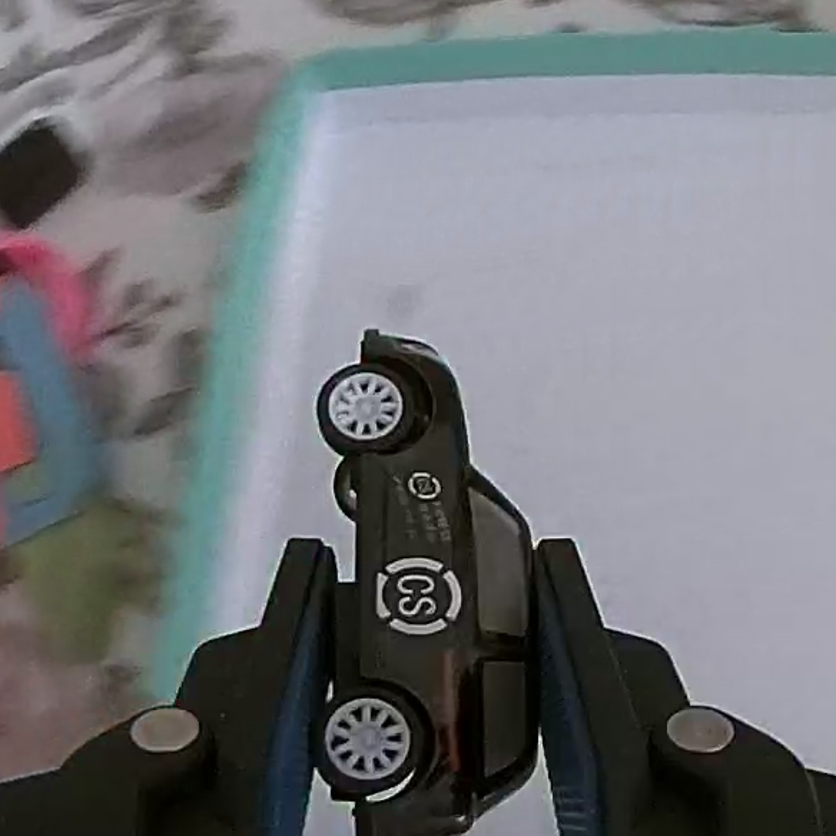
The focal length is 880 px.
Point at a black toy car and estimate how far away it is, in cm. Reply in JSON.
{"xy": [431, 716], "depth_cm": 9.5}
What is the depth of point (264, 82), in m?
0.274
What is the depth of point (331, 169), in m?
0.248
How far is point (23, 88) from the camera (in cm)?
30.6
